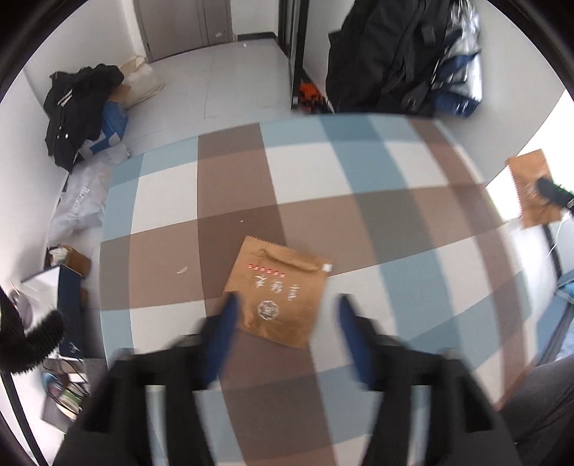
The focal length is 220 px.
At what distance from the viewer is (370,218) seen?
0.558 feet

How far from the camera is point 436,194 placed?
0.605 ft

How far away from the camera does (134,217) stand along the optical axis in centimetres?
16.1

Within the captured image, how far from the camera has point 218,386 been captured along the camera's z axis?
0.391ft

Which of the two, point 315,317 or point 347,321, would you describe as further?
point 315,317

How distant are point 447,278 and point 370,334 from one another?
130 millimetres

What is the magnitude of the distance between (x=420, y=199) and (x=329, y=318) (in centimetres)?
14.1

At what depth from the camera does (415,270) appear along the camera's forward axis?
15.6 cm

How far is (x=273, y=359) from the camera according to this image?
0.424 ft

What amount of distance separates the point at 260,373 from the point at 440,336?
14.2cm

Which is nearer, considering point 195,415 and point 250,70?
point 195,415

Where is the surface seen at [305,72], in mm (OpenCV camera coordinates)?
(102, -921, 918)

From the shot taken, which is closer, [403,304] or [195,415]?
[195,415]

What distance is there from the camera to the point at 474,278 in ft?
0.503

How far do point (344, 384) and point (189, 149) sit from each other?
240 millimetres

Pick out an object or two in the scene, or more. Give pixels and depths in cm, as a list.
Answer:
- brown paper packet (280,294): 14.2 cm
- checked tablecloth (323,172): 18.4 cm

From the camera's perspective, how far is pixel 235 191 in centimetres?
17.3

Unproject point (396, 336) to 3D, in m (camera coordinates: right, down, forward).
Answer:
(0.081, 0.067, 0.137)
